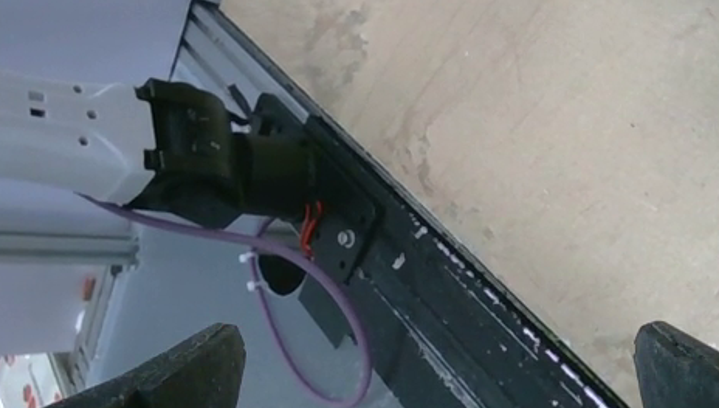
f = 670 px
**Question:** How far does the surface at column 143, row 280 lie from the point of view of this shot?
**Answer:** I'd say 81.5 centimetres.

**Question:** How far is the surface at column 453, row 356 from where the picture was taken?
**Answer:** Around 42.3 centimetres.

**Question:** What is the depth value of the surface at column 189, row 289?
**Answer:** Somewhere near 72.0 centimetres.

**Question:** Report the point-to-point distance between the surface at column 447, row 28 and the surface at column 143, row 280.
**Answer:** Straight line: 51.8 centimetres.

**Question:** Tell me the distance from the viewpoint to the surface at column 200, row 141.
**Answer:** It's roughly 46.0 centimetres from the lens.

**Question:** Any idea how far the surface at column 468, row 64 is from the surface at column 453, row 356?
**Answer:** approx 18.9 centimetres

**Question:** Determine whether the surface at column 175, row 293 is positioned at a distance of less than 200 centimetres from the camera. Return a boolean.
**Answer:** True

